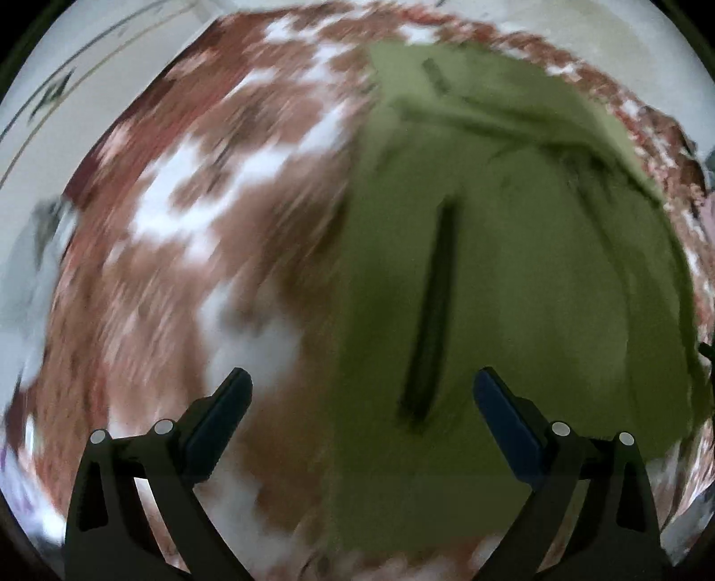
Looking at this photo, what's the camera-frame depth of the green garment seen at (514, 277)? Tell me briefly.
About 210mm from the camera.
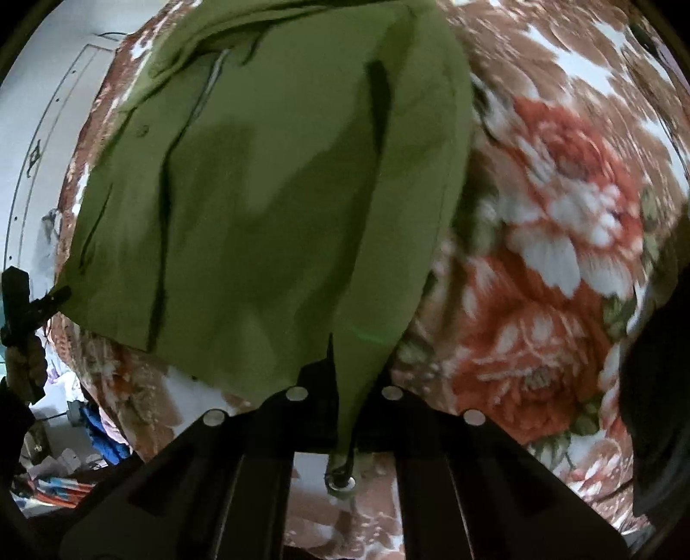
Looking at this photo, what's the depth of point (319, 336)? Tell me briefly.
About 175mm from the camera.
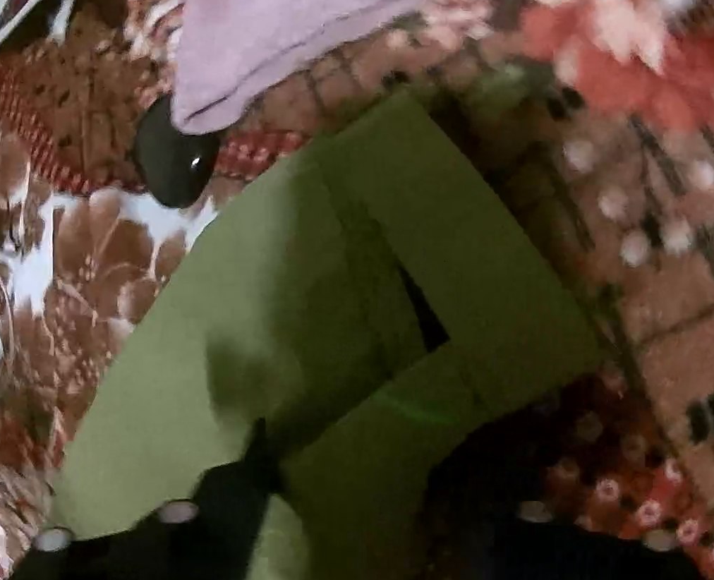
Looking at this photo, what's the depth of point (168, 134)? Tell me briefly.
About 222mm from the camera.
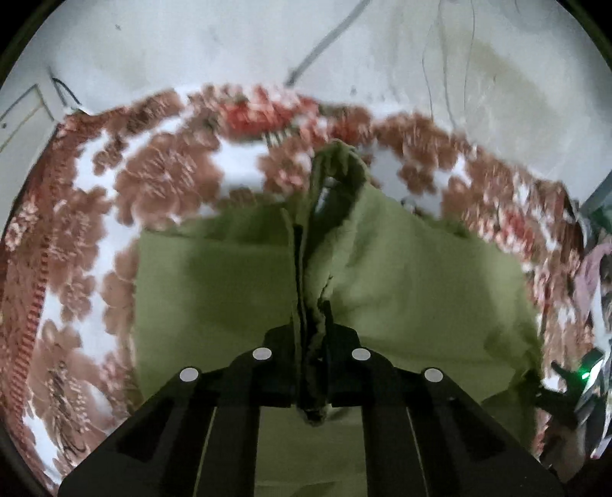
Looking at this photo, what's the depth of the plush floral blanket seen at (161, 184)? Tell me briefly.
About 308mm from the camera.
